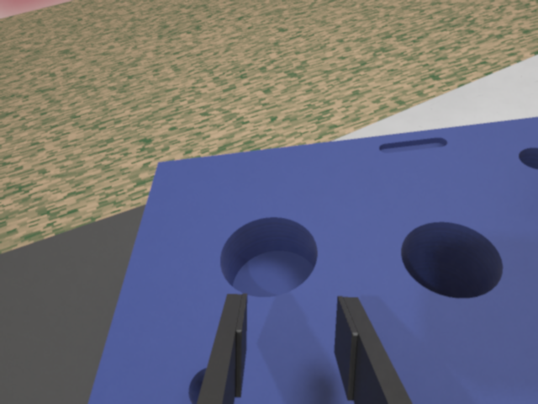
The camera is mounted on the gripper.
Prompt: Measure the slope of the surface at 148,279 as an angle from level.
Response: Approx. 0°

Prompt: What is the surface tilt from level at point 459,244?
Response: Approx. 90°

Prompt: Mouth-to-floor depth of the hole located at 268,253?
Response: Approx. 2.3cm

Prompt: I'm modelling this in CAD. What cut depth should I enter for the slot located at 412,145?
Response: Approx. 0.3cm

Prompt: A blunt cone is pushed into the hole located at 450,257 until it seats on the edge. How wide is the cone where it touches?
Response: Approx. 3.3cm

